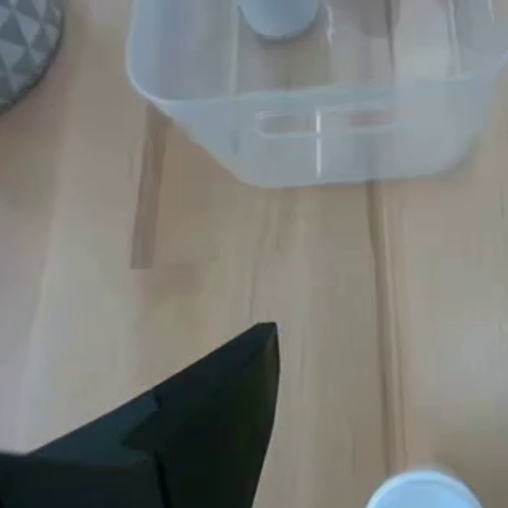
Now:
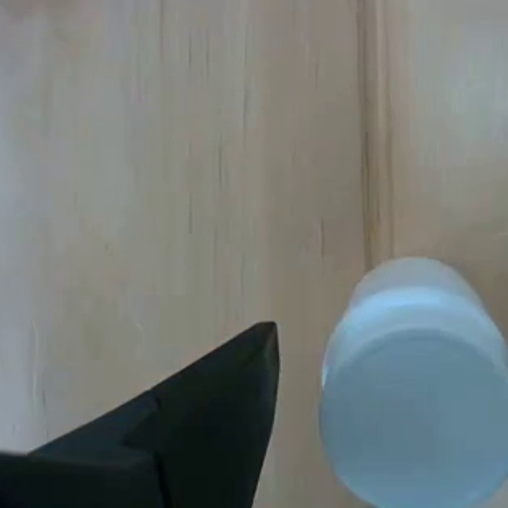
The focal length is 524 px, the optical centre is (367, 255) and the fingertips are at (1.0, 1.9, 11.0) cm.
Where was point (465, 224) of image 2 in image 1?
[457, 436]
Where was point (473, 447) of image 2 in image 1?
out of view
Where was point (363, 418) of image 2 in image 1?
out of view
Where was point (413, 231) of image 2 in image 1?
[421, 442]
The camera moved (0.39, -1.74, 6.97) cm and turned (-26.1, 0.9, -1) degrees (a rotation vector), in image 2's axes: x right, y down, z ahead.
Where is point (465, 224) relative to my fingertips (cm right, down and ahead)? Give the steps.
Match in image 1: (457, 436)
Lens distortion: small
Corrected for the turn = (457, 436) rotated by (26.1, -0.9, 1) degrees = (443, 192)
Parallax in y = 192 - 224 = -32 px
Pixels from centre = 192 - 255 = -63 px
Depth = (focal length · move down - pixels from centre · move ahead) / parallax = (524 · (-1.74) - (-63) · 6.97) / (-32) = (-911.76 - (-439.11)) / (-32) = -472.65 / (-32) = 14.8 cm
Right of the camera = (x - centre x) · depth / focal length = (465 - 367) · 14.8 / 524 = 2.8 cm
Down from the camera = (y - centre y) · depth / focal length = (224 - 255) · 14.8 / 524 = -0.9 cm
From the fingertips = (right, down, depth) - fingertips = (2.8, -0.9, 14.8) - (1.0, 1.9, 11.0) = (1.8, -2.8, 3.8) cm
Between the fingers? no
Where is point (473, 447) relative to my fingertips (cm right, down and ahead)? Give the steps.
Match in image 1: out of view, so can't triangulate
Depth by eye ≈ 9.0 cm
Right of the camera = (x - centre x) · depth / focal length = (473 - 367) · 9.0 / 524 = 1.8 cm
Down from the camera = (y - centre y) · depth / focal length = (447 - 255) · 9.0 / 524 = 3.3 cm
From the fingertips = (right, down, depth) - fingertips = (1.8, 3.3, 9.0) - (1.0, 1.9, 11.0) = (0.8, 1.4, -2.0) cm
Between the fingers? yes
